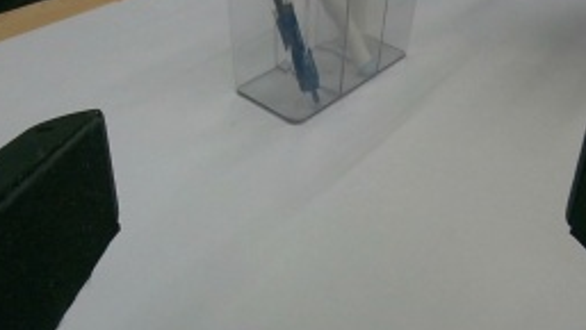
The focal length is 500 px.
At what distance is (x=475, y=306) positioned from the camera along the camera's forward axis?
8.35 inches

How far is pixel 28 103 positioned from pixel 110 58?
0.070 metres

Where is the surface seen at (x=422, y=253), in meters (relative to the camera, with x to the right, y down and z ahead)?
(0.061, 0.042, 0.233)

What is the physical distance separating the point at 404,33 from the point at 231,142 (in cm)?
15.4

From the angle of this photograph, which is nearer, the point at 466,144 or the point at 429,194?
the point at 429,194

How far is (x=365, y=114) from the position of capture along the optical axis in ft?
1.038

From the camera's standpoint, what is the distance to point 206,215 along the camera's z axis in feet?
0.833

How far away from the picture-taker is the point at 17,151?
7.2 cm

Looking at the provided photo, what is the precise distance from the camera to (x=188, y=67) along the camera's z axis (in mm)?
363

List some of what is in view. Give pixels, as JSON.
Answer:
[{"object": "clear plastic holder", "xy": [327, 5]}]

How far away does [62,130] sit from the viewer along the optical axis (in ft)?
0.252

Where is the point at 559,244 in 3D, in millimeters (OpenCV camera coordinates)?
(129, 38, 236)

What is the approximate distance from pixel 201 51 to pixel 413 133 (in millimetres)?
177

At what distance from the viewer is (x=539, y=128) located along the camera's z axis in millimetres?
306

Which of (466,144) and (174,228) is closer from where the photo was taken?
(174,228)

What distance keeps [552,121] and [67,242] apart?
31.2cm

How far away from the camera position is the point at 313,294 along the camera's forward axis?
0.715ft

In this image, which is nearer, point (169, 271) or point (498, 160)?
point (169, 271)
